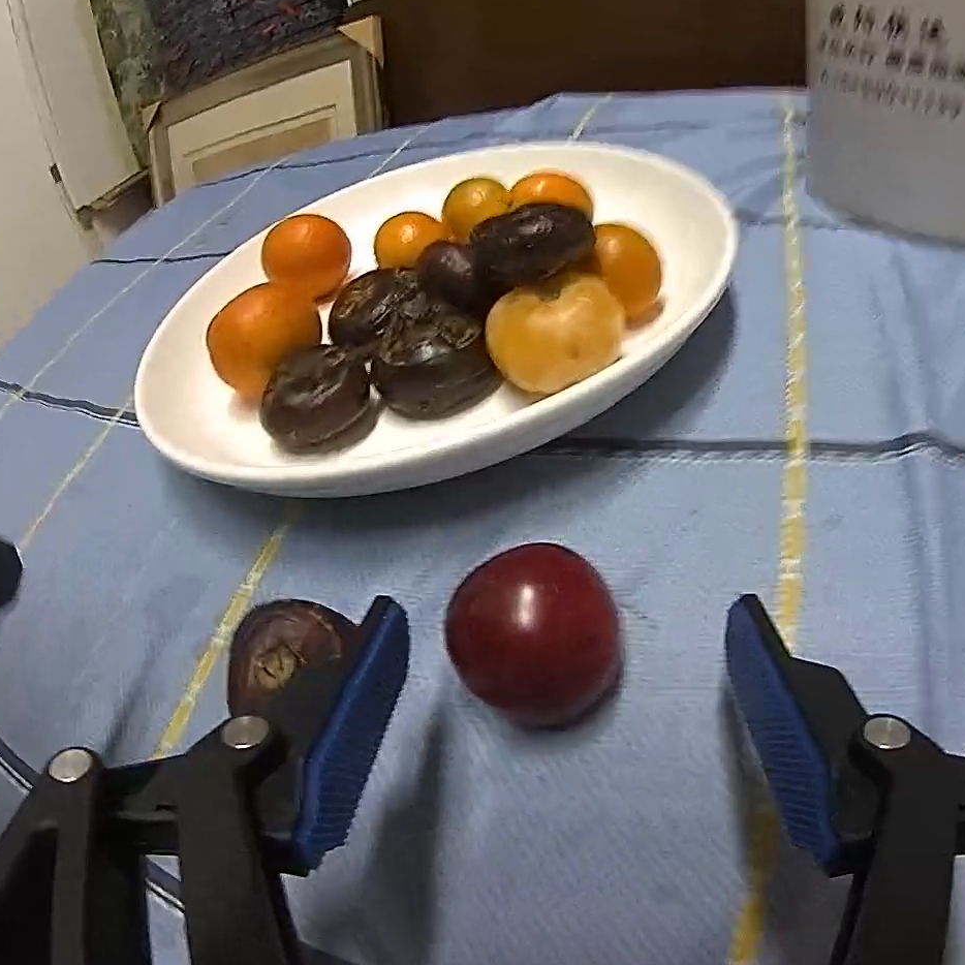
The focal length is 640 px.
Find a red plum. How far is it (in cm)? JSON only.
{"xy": [532, 633], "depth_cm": 12.7}
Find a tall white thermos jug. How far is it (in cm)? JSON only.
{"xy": [928, 1], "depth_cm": 19.5}
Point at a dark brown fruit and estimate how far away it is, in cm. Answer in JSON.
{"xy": [279, 654], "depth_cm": 13.9}
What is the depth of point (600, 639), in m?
0.13
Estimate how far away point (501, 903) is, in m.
0.11
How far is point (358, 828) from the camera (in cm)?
12.4
